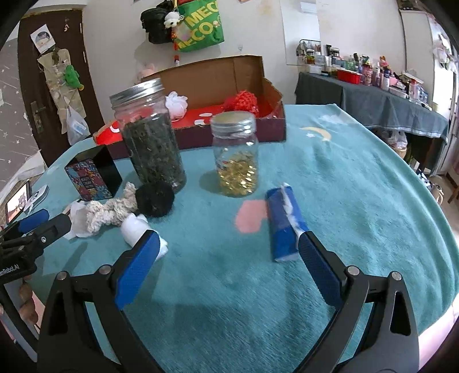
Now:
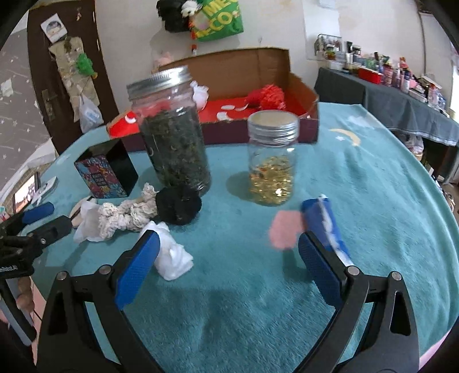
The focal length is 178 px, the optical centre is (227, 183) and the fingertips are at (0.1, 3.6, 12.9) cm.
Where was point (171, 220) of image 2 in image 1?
[149, 211]
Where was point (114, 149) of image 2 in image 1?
[100, 154]
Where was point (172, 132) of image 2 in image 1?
[148, 135]
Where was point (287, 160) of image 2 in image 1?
[250, 155]
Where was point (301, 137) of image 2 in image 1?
[268, 136]
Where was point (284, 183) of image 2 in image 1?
[248, 175]
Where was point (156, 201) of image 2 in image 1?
[136, 197]
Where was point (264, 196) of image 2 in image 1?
[230, 188]
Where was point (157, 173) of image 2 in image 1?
[138, 174]
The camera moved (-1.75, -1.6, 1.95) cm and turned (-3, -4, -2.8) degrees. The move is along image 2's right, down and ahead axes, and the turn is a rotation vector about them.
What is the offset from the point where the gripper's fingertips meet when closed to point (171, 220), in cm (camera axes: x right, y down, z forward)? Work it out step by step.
Same point in image 1: (149, 211)
Lens distortion: small
Without the rotation = (149, 211) rotated by (3, 4, 2.8) degrees = (163, 197)
Shift in y = 197 - 220 = -23 px
Pixels from centre = 197 - 183 = 14 px
Depth = (focal length * move down - pixels from centre * move ahead) / shift = (178 * (-1.6) - 14 * 1.95) / (-23) = (-284.8 - 27.3) / (-23) = -312.1 / (-23) = 13.6 cm
Right of the camera ~ -4.5 cm
Down from the camera ~ 3.0 cm
From the fingertips = (right, down, depth) - fingertips = (-4.5, 3.0, 13.6) - (0.1, 3.6, 12.9) = (-4.6, -0.6, 0.7) cm
Between the fingers? maybe
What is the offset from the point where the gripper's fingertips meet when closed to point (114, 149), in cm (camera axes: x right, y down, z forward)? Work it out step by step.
Same point in image 1: (100, 154)
Lens distortion: too large to triangulate
Depth ~ 17.6 cm
Right of the camera ~ -13.4 cm
Down from the camera ~ -4.0 cm
From the fingertips = (right, down, depth) - fingertips = (-13.4, -4.0, 17.6) - (0.1, 3.6, 12.9) = (-13.5, -7.6, 4.7) cm
Between the fingers? no
